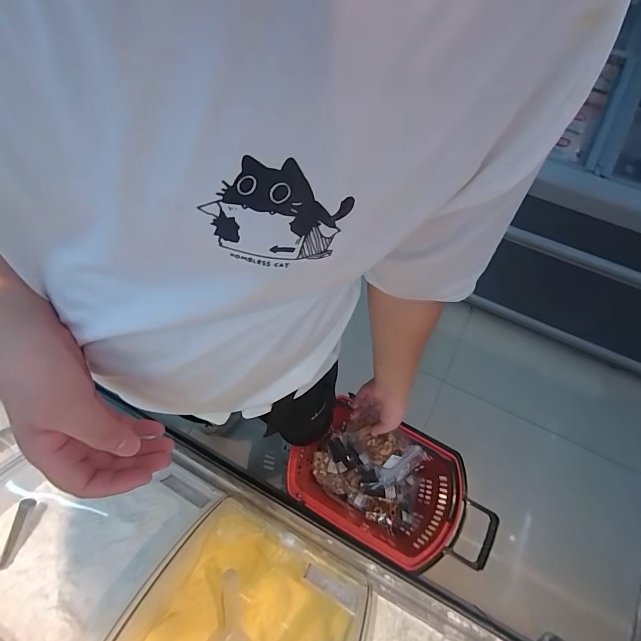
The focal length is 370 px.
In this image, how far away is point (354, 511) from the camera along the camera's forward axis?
1152 millimetres

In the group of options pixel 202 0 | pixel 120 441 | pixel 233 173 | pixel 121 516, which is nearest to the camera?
pixel 202 0

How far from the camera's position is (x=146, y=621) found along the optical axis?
0.63m

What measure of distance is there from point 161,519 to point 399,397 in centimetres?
47.0

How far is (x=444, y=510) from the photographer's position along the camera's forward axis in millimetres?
1034

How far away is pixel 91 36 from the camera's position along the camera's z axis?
5.39 inches

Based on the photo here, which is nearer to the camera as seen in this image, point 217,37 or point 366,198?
point 217,37

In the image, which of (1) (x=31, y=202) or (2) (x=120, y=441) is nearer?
(1) (x=31, y=202)

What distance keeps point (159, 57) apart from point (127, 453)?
0.26m

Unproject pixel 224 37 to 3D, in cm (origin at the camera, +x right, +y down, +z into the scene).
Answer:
(-3.6, -10.6, 13.9)

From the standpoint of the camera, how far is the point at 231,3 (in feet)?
0.43

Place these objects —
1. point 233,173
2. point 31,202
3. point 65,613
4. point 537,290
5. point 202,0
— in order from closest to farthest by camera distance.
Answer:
point 202,0 < point 233,173 < point 31,202 < point 65,613 < point 537,290

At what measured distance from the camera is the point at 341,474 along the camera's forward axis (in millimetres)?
1212

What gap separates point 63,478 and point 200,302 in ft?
0.54

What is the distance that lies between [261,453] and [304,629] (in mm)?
755

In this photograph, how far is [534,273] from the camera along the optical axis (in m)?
1.62

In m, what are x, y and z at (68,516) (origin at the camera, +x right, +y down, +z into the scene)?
(-0.414, 0.321, 0.610)

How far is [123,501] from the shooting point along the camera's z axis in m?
0.65

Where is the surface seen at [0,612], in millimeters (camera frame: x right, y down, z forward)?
(-453, 414, 526)

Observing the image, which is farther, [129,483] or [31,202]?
[129,483]

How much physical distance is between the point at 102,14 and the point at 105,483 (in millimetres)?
293

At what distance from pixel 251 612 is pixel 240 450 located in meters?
0.73

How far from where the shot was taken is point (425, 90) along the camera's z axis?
0.16m
